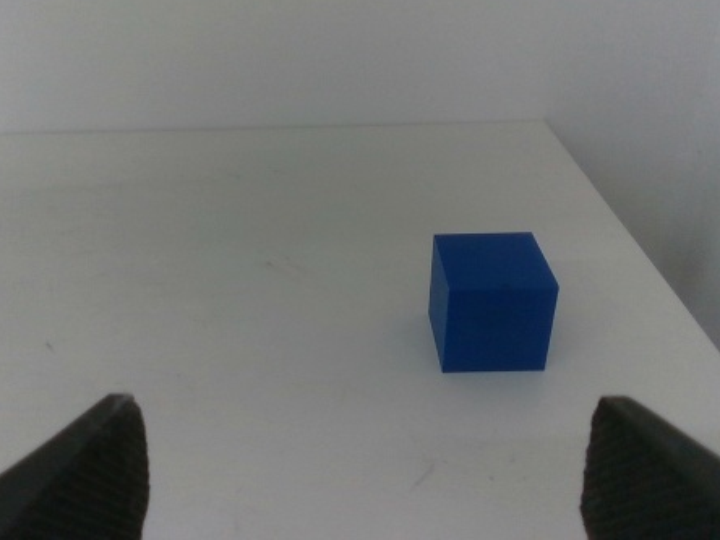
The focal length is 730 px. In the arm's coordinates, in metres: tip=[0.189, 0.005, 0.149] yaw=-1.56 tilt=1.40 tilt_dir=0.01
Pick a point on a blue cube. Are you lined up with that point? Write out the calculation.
Blue cube: pixel (495, 286)
Spot straight below the gripper: below the picture
Offset right in the picture ≈ 0.070 m
Offset up in the picture ≈ 0.199 m
Picture right, in the arm's axes = (cos(yaw), sin(yaw)) = (cos(-1.56), sin(-1.56)) = (0.011, -1.000)
Picture up, in the arm's axes = (-sin(yaw), cos(yaw)) = (1.000, 0.011)
Move = offset right * picture right + offset up * picture up = 0.070 * (0.011, -1.000) + 0.199 * (1.000, 0.011) = (0.200, -0.068) m
Goal = tip + move = (0.189, 0.005) + (0.200, -0.068) = (0.389, -0.063) m
Length of the move = sqrt(0.200^2 + (-0.068)^2) = 0.211 m
Lined up (within 0.02 m)? 0.211 >= 0.02, so no
